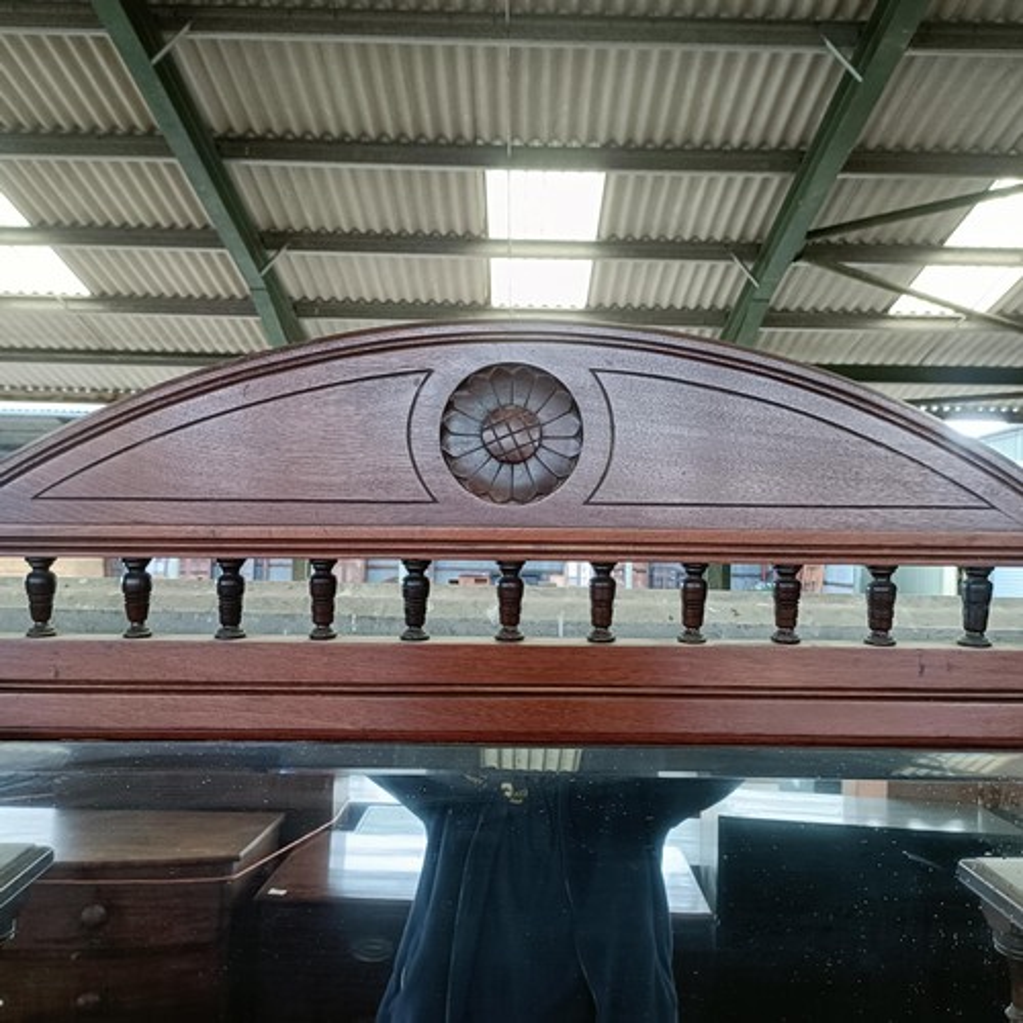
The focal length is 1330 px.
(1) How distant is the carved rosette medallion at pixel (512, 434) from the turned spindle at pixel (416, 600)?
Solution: Approximately 0.18 m
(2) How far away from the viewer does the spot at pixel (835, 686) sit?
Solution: Approximately 1.20 m
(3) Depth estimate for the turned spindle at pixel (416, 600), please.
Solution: Approximately 1.23 m
